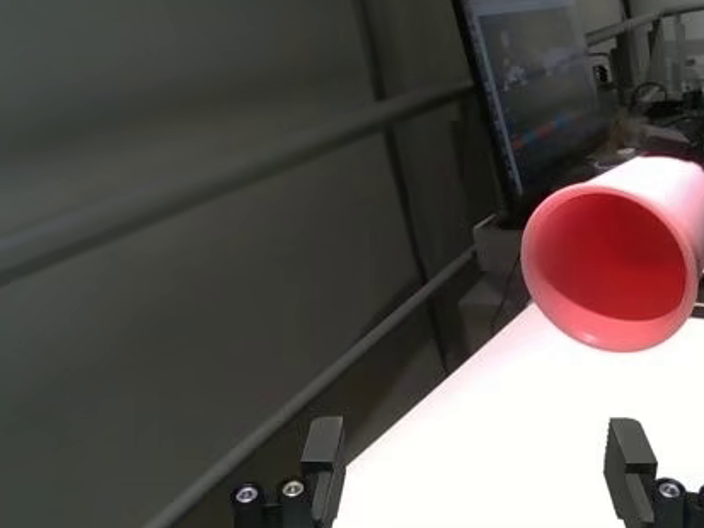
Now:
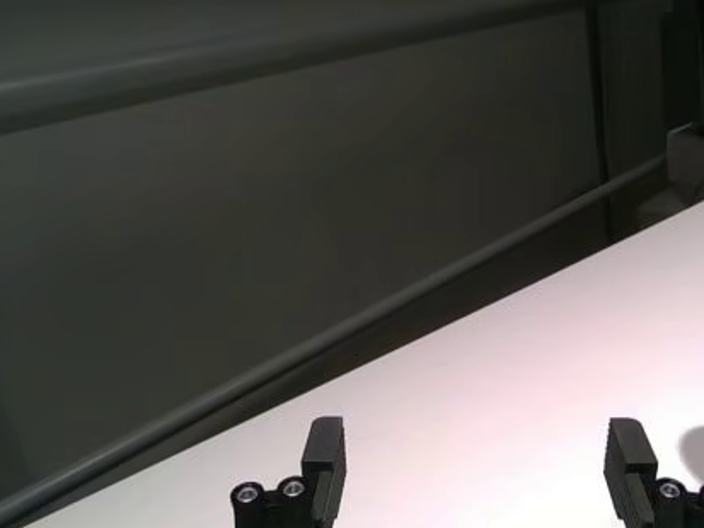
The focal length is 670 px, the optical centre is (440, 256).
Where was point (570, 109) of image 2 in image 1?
[381, 217]
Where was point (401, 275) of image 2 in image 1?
[240, 414]
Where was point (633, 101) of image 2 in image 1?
[437, 198]
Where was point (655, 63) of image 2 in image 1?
[450, 161]
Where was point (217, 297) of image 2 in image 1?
[36, 490]
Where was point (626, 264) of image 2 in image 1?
[470, 393]
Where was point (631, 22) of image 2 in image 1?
[424, 129]
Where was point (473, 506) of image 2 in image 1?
out of view
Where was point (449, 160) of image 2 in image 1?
[272, 288]
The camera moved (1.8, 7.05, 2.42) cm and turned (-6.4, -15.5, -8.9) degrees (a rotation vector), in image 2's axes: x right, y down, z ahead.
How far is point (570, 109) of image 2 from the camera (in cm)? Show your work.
Match in image 1: (381, 217)
Lens distortion: small
Corrected for the turn = (381, 217) rotated by (6.4, 15.5, 8.9) degrees = (577, 145)
Parallax in y = 145 - 109 = 36 px
Pixels from centre = 145 - 256 = -111 px
Depth = (focal length * move down - pixels from centre * move ahead) / parallax = (670 * 7.05 - (-111) * 2.42) / 36 = (4723.5 - (-268.62)) / 36 = 4992.12 / 36 = 138.7 cm
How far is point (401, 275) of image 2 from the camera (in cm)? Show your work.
Match in image 1: (240, 414)
Lens distortion: small
Corrected for the turn = (240, 414) rotated by (6.4, 15.5, 8.9) degrees = (413, 314)
Parallax in y = 314 - 275 = 39 px
Pixels from centre = 314 - 256 = 58 px
Depth = (focal length * move down - pixels from centre * move ahead) / parallax = (670 * 7.05 - 58 * 2.42) / 39 = (4723.5 - 140.36) / 39 = 4583.14 / 39 = 117.5 cm
